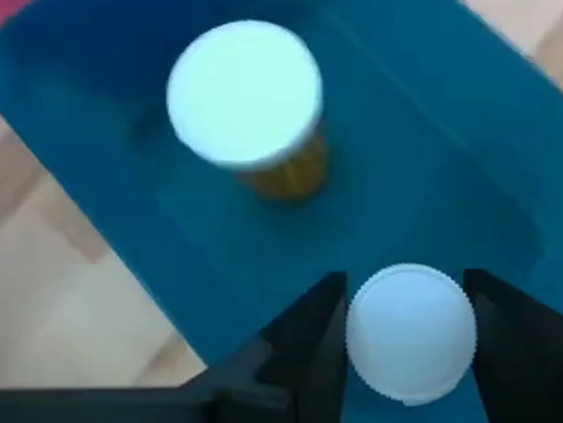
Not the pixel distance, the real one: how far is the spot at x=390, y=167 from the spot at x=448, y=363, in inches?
4.9 inches.
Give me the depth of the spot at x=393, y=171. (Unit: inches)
7.9 inches.
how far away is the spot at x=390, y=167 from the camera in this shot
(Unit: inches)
7.9 inches.
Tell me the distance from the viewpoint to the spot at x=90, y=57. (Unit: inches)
7.6 inches.
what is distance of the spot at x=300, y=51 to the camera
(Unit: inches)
5.3 inches.
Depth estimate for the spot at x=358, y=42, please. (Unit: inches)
8.4 inches.
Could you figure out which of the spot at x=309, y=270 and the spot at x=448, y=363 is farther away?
The spot at x=309, y=270.
